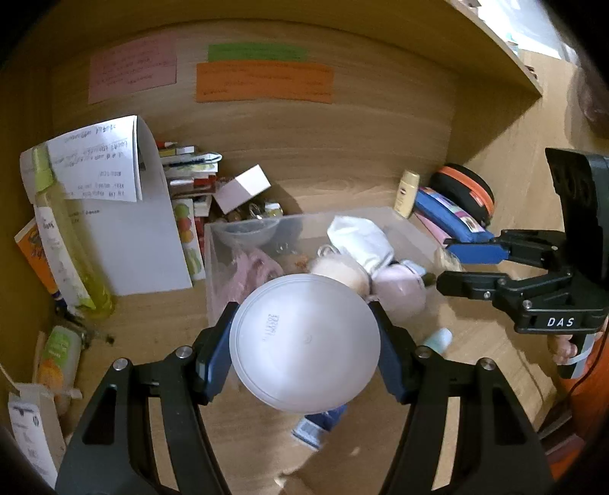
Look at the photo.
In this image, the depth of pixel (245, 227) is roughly 0.265 meters.
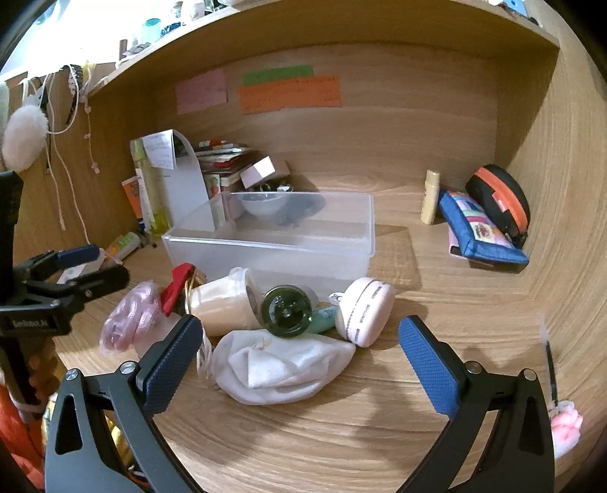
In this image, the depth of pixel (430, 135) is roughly 0.344 meters.
